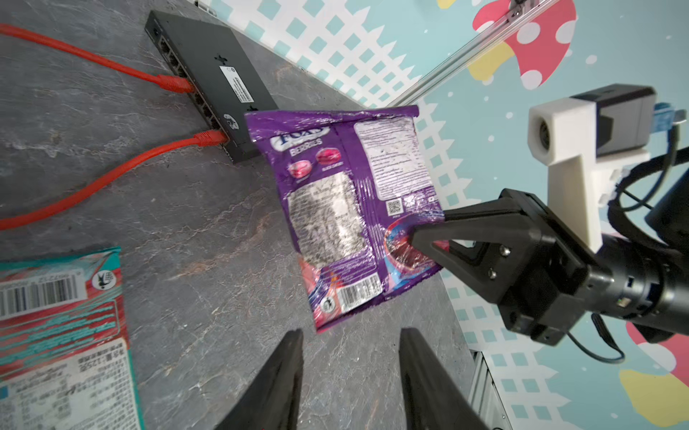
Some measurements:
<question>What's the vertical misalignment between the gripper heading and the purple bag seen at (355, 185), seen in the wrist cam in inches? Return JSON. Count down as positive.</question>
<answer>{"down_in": -0.9}</answer>
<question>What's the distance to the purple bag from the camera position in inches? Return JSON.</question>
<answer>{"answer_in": 6.9}</answer>
